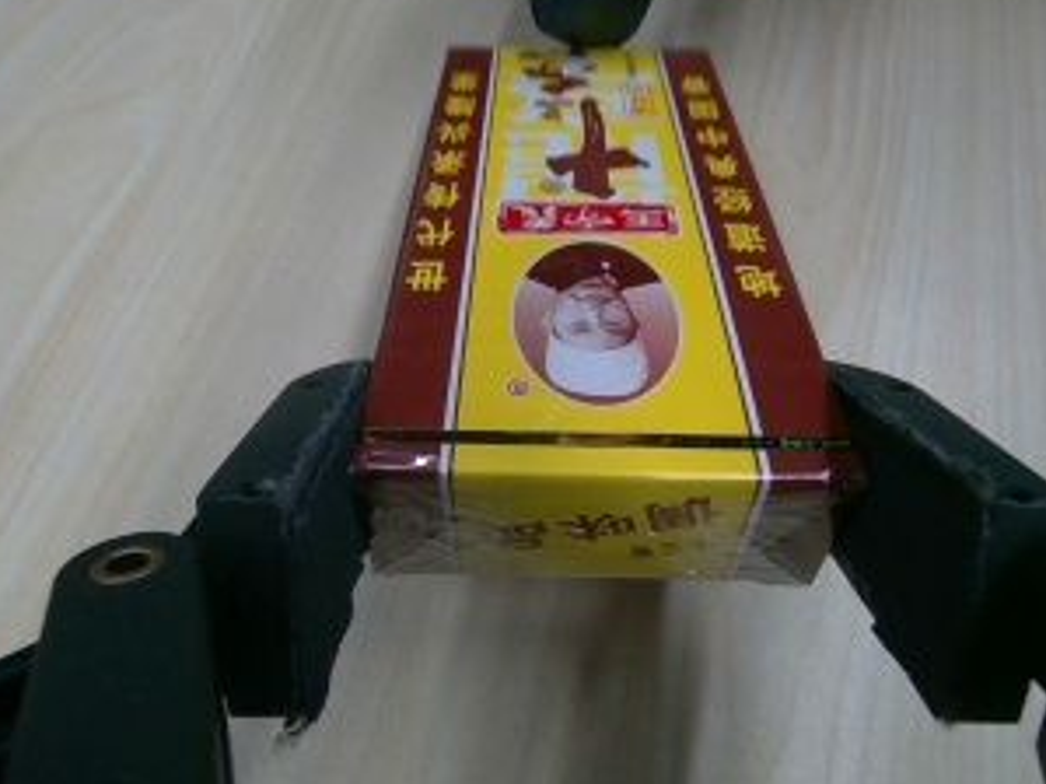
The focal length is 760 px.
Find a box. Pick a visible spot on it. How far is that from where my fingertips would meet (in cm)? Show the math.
Where the fingertips would meet: pixel (593, 418), depth ≈ 11.4 cm
Box: pixel (603, 435), depth ≈ 8.1 cm
Ahead = object depth - fingertip depth = 8.1 - 11.4 = -3.3 cm
Right of the fingertips ≈ -0.2 cm
Down from the fingertips ≈ 0.0 cm
Distance = sqrt(ahead^2 + right^2 + down^2) = sqrt((-3.3)^2 + (-0.2)^2 + 0.0^2) = 3.3 cm
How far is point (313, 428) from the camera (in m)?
0.075
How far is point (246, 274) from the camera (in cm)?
16.8
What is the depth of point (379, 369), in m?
0.088
